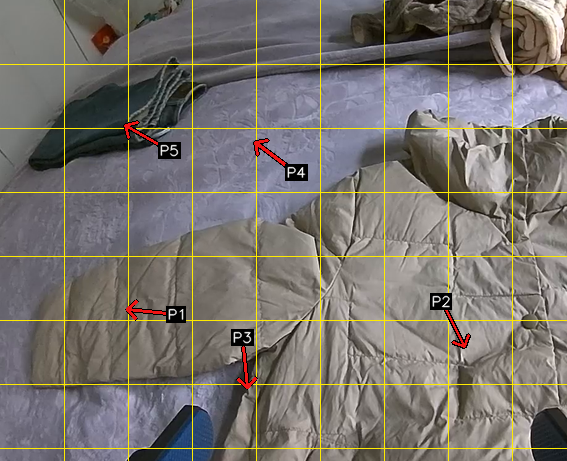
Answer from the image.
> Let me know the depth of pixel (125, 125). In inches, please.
24.0 inches
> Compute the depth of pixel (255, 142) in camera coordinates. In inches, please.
20.9 inches
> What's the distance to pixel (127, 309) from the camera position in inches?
15.5 inches
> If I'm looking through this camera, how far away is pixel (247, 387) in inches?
12.7 inches
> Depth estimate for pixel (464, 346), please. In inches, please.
10.9 inches
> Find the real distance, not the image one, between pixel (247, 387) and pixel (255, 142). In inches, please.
13.2 inches
